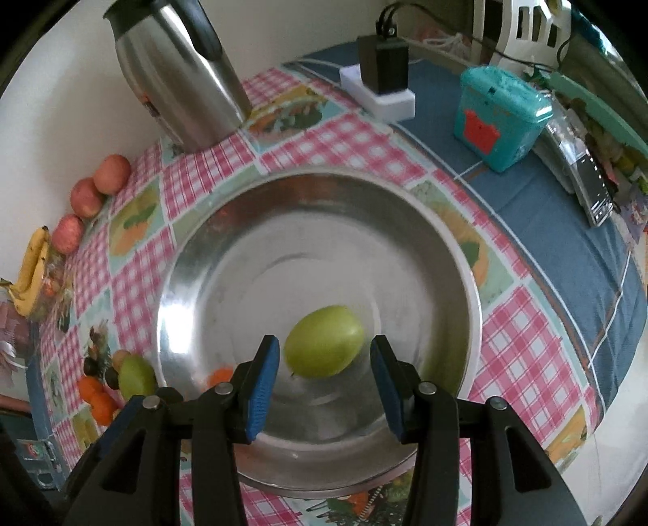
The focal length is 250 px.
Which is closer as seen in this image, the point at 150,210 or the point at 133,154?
the point at 150,210

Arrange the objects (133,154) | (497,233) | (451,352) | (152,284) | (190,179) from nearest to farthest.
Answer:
1. (451,352)
2. (497,233)
3. (152,284)
4. (190,179)
5. (133,154)

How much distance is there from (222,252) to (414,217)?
15.4cm

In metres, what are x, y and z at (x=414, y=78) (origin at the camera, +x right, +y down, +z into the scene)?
(0.130, -0.287, 0.251)

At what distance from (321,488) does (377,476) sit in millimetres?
34

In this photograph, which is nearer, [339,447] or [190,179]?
[339,447]

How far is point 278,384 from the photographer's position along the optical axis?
0.164 m

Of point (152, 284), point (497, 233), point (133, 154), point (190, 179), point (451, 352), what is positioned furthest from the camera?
point (133, 154)

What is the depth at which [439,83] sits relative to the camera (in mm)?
240

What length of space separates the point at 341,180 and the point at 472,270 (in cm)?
11.8

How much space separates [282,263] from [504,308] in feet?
0.575

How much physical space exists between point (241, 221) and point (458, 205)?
0.598 ft

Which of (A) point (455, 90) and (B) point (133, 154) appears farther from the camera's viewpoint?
(B) point (133, 154)

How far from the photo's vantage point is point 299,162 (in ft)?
0.734

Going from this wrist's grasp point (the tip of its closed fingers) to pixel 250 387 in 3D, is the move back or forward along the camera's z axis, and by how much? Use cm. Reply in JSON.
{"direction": "back", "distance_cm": 5.0}

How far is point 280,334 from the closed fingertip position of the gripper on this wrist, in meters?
0.057

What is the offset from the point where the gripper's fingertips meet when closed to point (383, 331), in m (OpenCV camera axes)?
(0.040, -0.001, 0.033)

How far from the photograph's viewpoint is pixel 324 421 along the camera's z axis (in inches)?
5.86

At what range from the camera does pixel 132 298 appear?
21.7 centimetres

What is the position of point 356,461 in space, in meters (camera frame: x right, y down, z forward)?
(0.021, 0.114, 0.122)

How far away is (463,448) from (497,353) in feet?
0.232

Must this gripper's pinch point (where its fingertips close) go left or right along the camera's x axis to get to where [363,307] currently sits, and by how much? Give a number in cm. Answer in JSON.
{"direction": "right", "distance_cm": 2.7}

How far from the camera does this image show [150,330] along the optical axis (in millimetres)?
199

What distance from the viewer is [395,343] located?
157 mm

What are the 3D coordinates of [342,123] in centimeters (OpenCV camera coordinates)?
(2.1, -16.9, 23.2)

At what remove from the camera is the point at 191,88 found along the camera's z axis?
0.191 metres

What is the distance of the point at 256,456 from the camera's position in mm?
135
